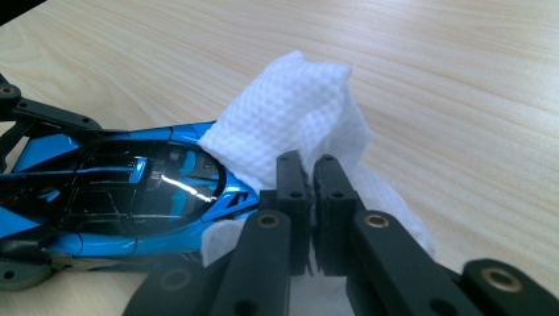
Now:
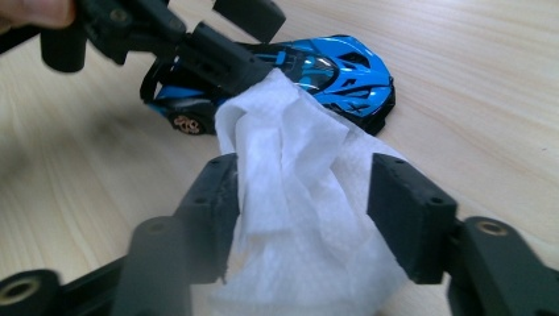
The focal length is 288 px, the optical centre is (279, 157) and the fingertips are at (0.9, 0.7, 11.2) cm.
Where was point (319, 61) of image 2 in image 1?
[201, 163]
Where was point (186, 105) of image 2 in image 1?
[6, 251]
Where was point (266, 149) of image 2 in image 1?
out of view
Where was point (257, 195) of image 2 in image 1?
out of view
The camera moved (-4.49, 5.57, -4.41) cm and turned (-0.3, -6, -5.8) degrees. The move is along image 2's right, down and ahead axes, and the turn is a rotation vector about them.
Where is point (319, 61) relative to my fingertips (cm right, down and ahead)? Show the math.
Match in image 1: (201, 163)
Lens distortion: small
With the camera's turn undone = (201, 163) rotated by (0.3, 6, 5.8) degrees = (232, 155)
Shift in y = 155 - 61 = 94 px
Pixels from centre = 155 - 157 = -2 px
Depth = (focal length * move down - pixels from centre * move ahead) / shift = (288 * 5.57 - (-2) * (-4.41)) / 94 = (1604.16 - 8.82) / 94 = 1595.34 / 94 = 17.0 cm
Right of the camera = (x - centre x) * depth / focal length = (319 - 279) * 17.0 / 288 = 2.4 cm
Down from the camera = (y - centre y) * depth / focal length = (61 - 157) * 17.0 / 288 = -5.7 cm
Offset = (right, down, depth) - fingertips = (2.4, -5.7, 17.0) - (0.9, 0.7, 11.2) = (1.5, -6.4, 5.8) cm
Between the fingers? no
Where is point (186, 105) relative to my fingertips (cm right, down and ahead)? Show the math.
Match in image 1: (6, 251)
Lens distortion: small
With the camera's turn undone = (6, 251) rotated by (0.3, 6, 5.8) degrees = (52, 217)
Shift in x = 52 - 186 = -134 px
Pixels from centre = 52 - 279 = -227 px
Depth = (focal length * move right - pixels from centre * move ahead) / shift = (288 * (-4.49) - (-227) * (-4.41)) / (-134) = (-1293.12 - 1001.07) / (-134) = -2294.19 / (-134) = 17.1 cm
Right of the camera = (x - centre x) * depth / focal length = (186 - 279) * 17.1 / 288 = -5.5 cm
Down from the camera = (y - centre y) * depth / focal length = (105 - 157) * 17.1 / 288 = -3.1 cm
Offset = (right, down, depth) - fingertips = (-5.5, -3.1, 17.1) - (0.9, 0.7, 11.2) = (-6.4, -3.8, 5.9) cm
Between the fingers? no
